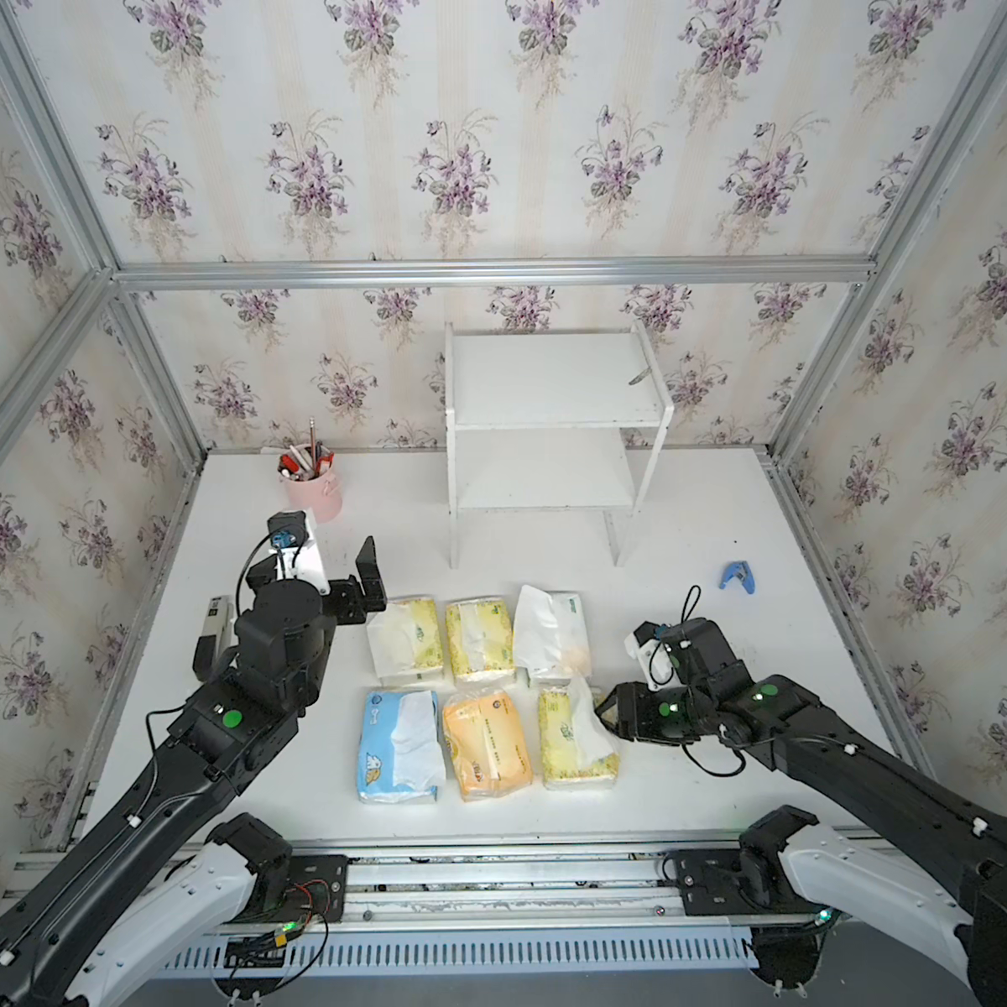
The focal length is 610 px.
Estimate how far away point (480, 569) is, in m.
1.05
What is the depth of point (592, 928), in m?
0.72
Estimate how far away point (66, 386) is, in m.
0.88
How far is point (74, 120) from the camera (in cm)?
80.8
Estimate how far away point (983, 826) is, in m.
0.45
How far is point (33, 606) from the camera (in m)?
0.81
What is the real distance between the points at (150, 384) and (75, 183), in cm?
33.8
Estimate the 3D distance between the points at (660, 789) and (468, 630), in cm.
33.9
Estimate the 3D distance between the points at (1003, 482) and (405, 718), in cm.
82.9
